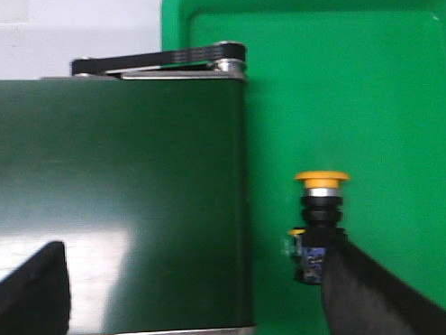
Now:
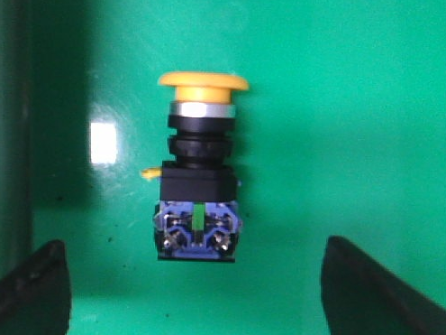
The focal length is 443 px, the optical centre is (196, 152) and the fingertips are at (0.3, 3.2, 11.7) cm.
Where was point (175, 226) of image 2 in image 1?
[314, 263]
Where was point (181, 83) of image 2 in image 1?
[312, 177]
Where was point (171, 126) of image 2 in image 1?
[303, 204]
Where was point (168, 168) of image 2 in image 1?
[308, 227]
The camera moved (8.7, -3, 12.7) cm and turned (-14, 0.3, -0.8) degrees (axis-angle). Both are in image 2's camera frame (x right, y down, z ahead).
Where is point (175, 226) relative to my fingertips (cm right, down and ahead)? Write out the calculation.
In image 1: (314, 263)
Lens distortion: small
Corrected for the turn = (314, 263) rotated by (14, -0.3, 0.8) degrees = (307, 154)
Parallax in x = 307 − 175 = 132 px
Pixels from centre = 307 − 196 = 111 px
Depth = (focal length × move right − pixels from centre × move ahead) ÷ parallax = (443 × 8.7 − 111 × 12.7) ÷ 132 = (3854.1 − 1409.7) ÷ 132 = 2444.4 ÷ 132 = 18.5 cm
Right of the camera = (x − centre x) × depth ÷ focal length = (175 − 196) × 18.5 ÷ 443 = -0.9 cm
Down from the camera = (y − centre y) × depth ÷ focal length = (226 − 152) × 18.5 ÷ 443 = 3.1 cm
Offset = (right, down, depth) − fingertips = (-0.9, 3.1, 18.5) − (0.3, 3.2, 11.7) = (-1.2, -0.1, 6.8) cm
Would the fingertips close on that exact spot? no
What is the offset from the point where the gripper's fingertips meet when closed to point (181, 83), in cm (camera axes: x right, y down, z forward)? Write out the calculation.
In image 1: (312, 177)
Lens distortion: small
Corrected for the turn = (312, 177) rotated by (14, -0.3, 0.8) degrees = (312, 69)
Parallax in x = 312 − 181 = 131 px
Pixels from centre = 312 − 196 = 116 px
Depth = (focal length × move right − pixels from centre × move ahead) ÷ parallax = (443 × 8.7 − 116 × 12.7) ÷ 131 = (3854.1 − 1473.2) ÷ 131 = 2380.9 ÷ 131 = 18.2 cm
Right of the camera = (x − centre x) × depth ÷ focal length = (181 − 196) × 18.2 ÷ 443 = -0.6 cm
Down from the camera = (y − centre y) × depth ÷ focal length = (83 − 152) × 18.2 ÷ 443 = -2.8 cm
Offset = (right, down, depth) − fingertips = (-0.6, -2.8, 18.2) − (0.3, 3.2, 11.7) = (-0.9, -6.0, 6.5) cm
Would the fingertips close on that exact spot? no
